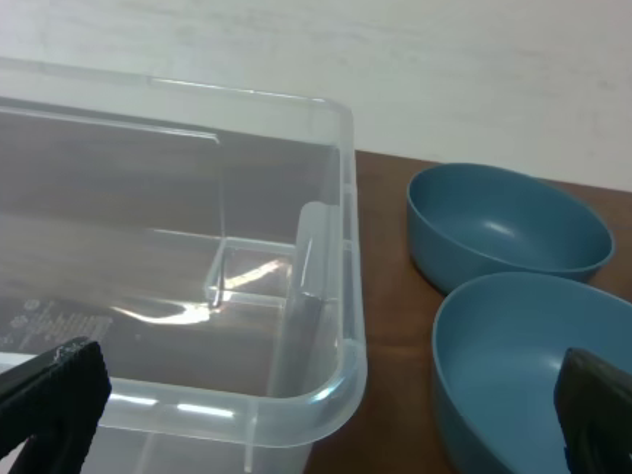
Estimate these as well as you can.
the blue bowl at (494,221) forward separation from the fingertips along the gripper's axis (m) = 0.353
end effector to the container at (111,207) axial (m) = 0.279
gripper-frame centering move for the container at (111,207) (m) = left: 0.177 / down: 0.087
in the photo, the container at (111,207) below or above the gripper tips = above
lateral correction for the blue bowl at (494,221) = right
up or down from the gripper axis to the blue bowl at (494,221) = down
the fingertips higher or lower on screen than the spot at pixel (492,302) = lower
